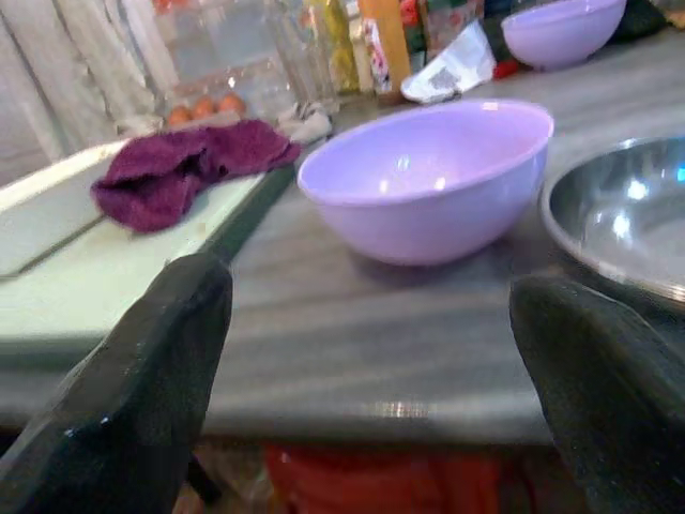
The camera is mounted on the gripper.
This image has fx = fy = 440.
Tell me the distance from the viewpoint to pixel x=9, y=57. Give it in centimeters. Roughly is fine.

84

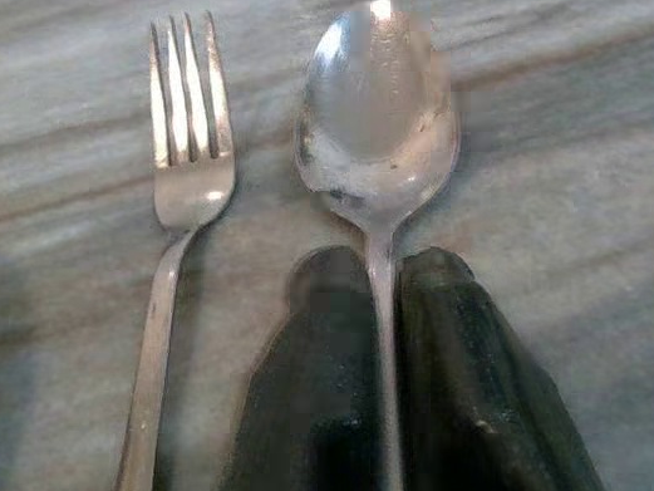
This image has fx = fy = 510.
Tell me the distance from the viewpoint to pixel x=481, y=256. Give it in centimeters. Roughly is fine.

11

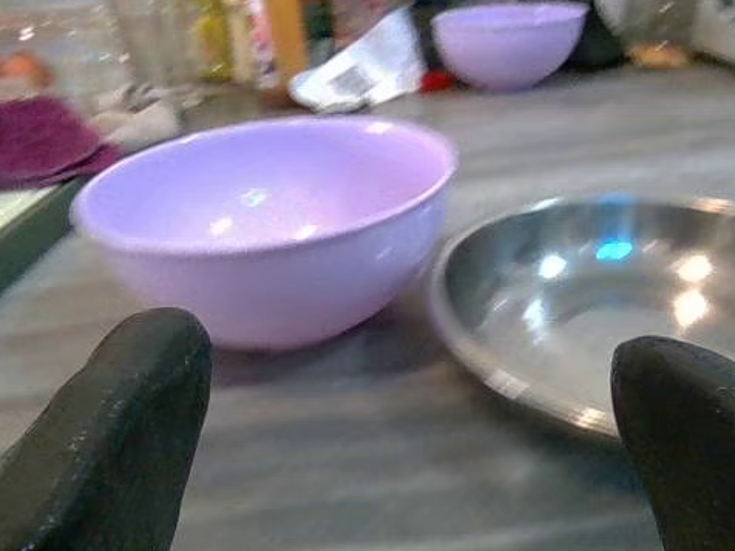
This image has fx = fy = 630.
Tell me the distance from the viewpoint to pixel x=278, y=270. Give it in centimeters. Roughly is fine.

19

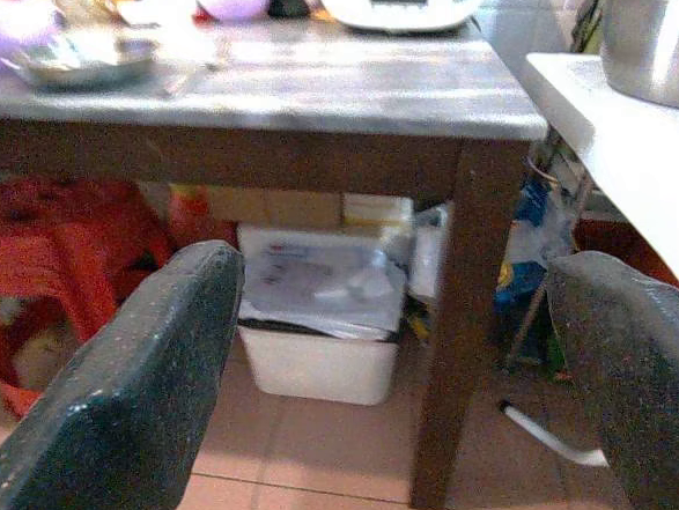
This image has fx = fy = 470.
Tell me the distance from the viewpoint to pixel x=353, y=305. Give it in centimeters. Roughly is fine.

89

